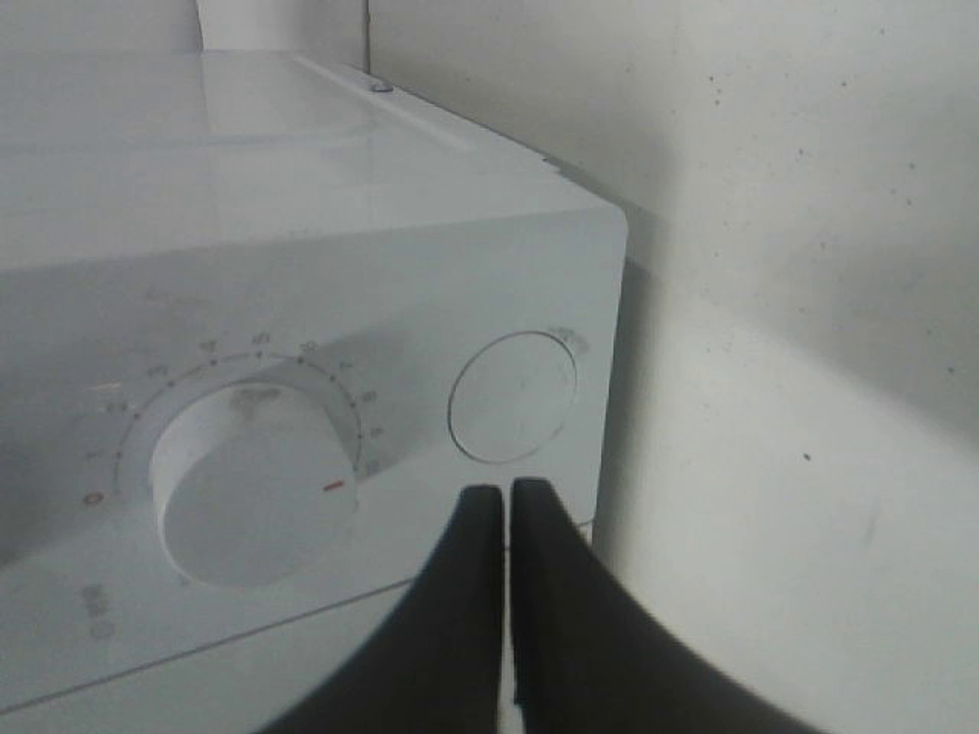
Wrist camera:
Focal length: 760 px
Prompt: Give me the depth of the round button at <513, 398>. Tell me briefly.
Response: 176 mm, roughly.

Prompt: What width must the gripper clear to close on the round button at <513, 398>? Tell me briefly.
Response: 34 mm wide.

